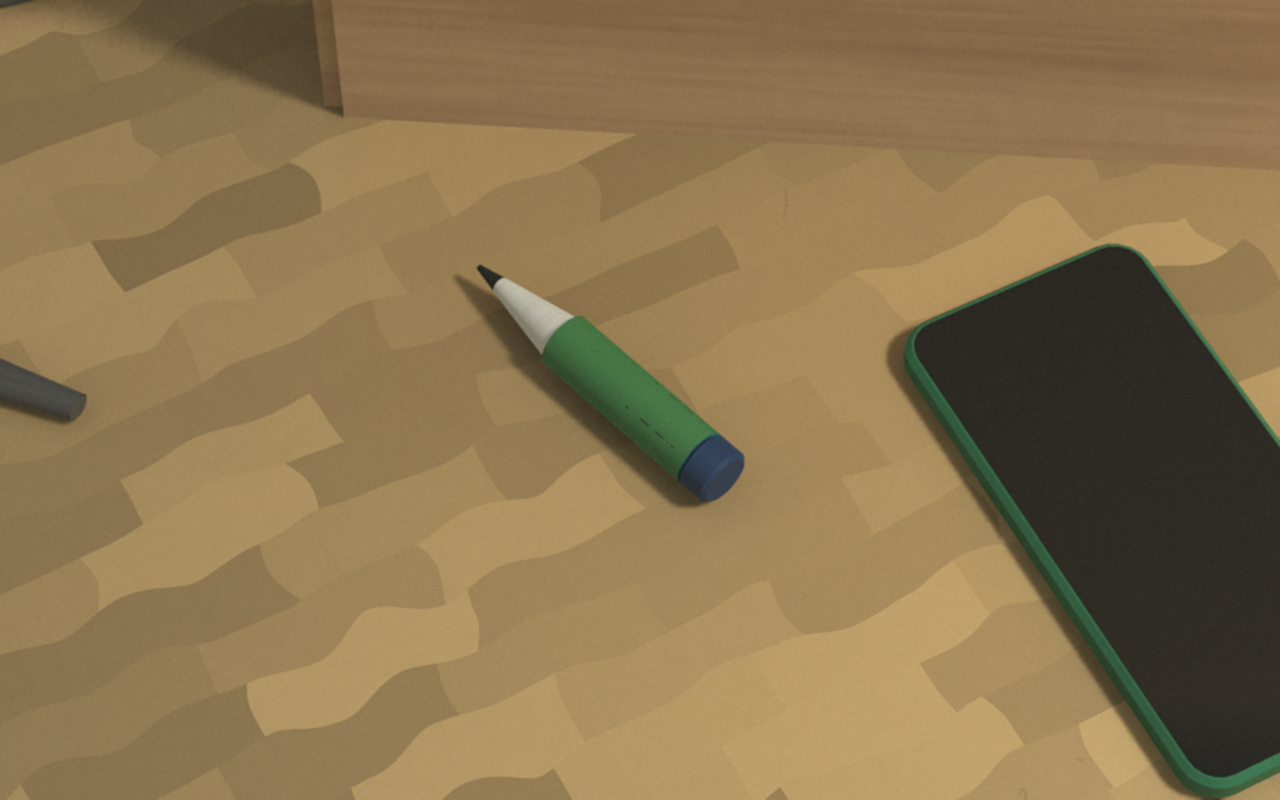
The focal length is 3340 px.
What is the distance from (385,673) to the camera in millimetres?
775

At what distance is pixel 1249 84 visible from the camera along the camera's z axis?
0.827m

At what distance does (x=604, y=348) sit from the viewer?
80.6 centimetres

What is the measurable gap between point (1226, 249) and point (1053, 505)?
9.5 cm

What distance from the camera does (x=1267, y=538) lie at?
2.581 feet

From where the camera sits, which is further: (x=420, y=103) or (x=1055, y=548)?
(x=420, y=103)

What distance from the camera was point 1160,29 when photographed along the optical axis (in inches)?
31.95

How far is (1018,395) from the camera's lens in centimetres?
80.8

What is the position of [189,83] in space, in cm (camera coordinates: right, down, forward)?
(-11.7, -8.2, 86.8)

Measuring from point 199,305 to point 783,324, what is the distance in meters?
0.145

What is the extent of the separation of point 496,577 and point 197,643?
72 mm

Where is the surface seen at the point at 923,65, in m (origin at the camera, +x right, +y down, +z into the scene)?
(0.070, -0.083, 0.829)

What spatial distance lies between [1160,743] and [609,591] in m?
0.133

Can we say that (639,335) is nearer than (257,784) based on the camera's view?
No

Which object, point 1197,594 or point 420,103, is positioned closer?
point 1197,594

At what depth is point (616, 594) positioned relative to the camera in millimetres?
787

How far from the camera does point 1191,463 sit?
798mm
